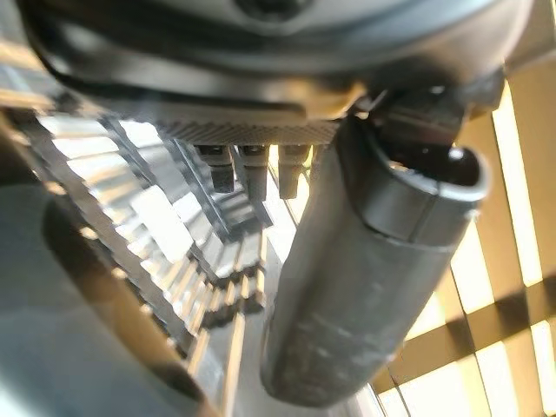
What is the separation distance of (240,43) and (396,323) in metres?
0.07

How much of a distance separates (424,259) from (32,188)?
0.11 metres

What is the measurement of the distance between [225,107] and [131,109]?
0.071 feet

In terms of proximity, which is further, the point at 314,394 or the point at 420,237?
the point at 314,394

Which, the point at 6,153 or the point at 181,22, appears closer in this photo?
the point at 181,22

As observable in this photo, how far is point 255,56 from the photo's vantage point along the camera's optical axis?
48mm

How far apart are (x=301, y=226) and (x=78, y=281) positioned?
2.64 inches

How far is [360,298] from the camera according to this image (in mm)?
61

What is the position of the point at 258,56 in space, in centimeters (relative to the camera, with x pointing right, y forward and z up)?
(-0.6, 4.8, 2.9)

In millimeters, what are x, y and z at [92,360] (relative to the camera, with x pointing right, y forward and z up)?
(-54, 71, -38)

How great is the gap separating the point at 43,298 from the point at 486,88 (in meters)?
0.11

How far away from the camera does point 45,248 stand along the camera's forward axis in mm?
72

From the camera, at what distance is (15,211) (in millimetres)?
68

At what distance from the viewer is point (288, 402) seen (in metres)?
0.09

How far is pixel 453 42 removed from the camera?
43 mm

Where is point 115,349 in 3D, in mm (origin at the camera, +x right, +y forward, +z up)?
(-52, 79, -39)

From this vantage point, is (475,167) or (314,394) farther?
(314,394)

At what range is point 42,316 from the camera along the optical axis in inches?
2.48

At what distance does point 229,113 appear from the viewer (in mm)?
64

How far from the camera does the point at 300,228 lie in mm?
71
